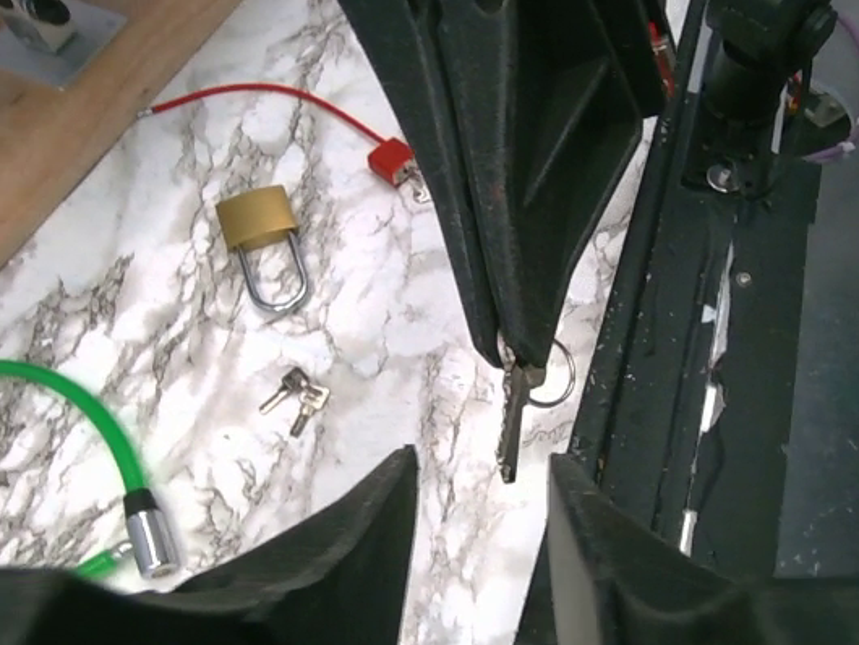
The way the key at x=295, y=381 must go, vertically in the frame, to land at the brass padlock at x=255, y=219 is up.
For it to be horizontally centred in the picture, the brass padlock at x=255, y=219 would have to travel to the right.
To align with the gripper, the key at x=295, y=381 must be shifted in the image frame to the right.
